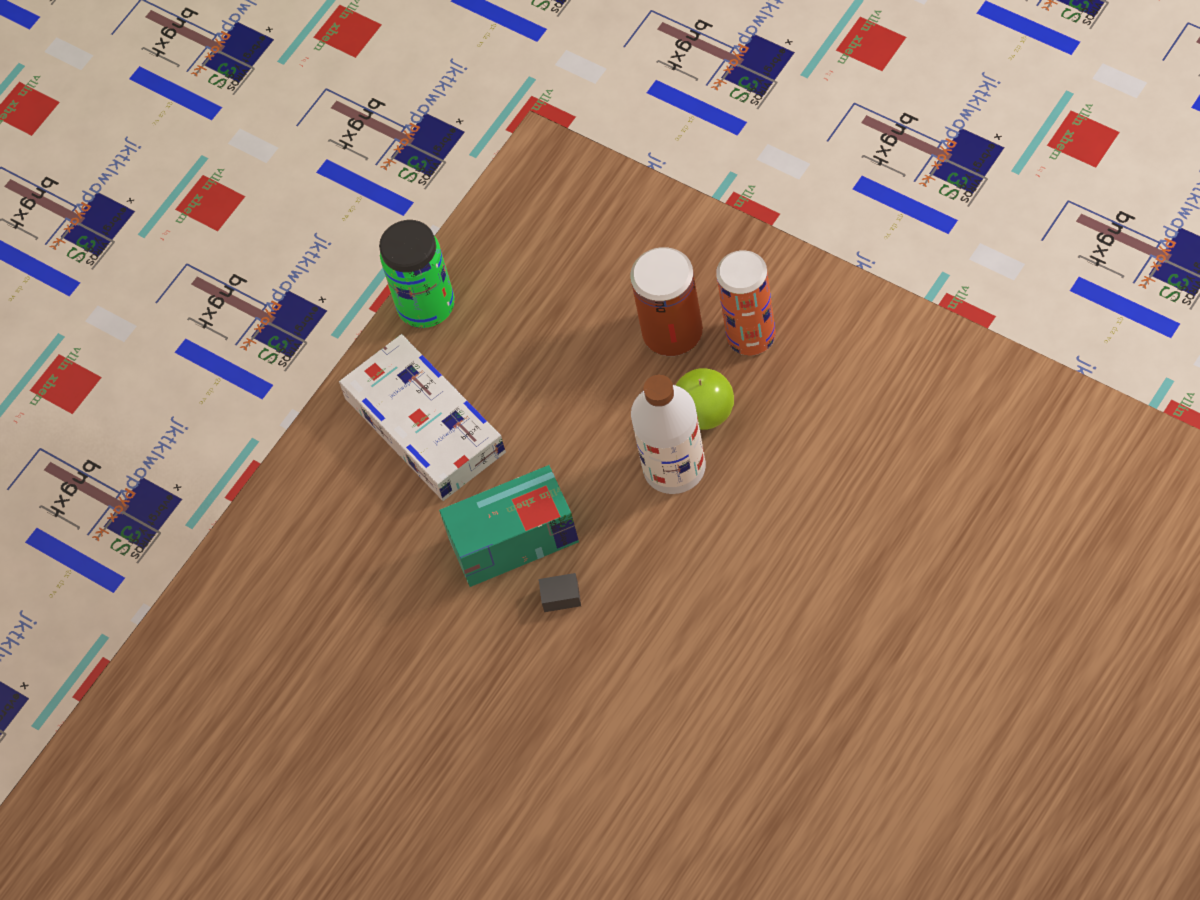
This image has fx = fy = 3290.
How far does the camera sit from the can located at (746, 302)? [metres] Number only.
3.42
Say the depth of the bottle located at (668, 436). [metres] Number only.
3.35
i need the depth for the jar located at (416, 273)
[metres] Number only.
3.49
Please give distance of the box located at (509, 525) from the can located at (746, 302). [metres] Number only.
0.34
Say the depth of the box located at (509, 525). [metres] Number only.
3.38
